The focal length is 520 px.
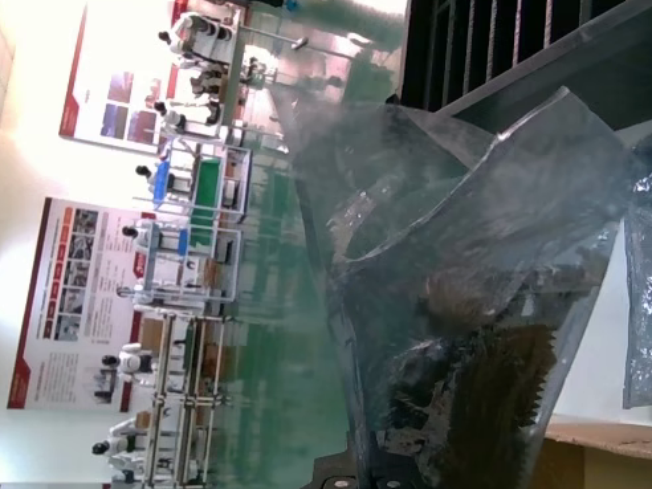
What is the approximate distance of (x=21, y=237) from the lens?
6.107 meters

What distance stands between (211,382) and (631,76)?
611.3 centimetres

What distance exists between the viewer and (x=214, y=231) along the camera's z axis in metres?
6.094

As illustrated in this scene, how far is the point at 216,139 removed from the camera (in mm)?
6108

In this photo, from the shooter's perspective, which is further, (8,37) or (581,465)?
(8,37)

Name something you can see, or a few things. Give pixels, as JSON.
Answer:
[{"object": "dark card", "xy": [490, 392]}, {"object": "bag", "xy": [477, 248]}]

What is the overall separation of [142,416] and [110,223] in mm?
2293

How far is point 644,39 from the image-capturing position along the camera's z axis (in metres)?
0.330

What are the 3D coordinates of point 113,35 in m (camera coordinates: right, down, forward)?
(-2.553, -2.515, 6.349)

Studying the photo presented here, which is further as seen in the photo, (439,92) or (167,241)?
(167,241)

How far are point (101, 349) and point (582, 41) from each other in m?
6.595

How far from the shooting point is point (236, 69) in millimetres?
4570

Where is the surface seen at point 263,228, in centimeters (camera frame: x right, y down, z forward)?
(-64.8, -16.2, 542.8)

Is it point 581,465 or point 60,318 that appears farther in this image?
point 60,318

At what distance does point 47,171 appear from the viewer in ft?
20.314

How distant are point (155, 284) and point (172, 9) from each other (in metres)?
3.368

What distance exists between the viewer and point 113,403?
6147 mm

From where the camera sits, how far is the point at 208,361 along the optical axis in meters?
6.051
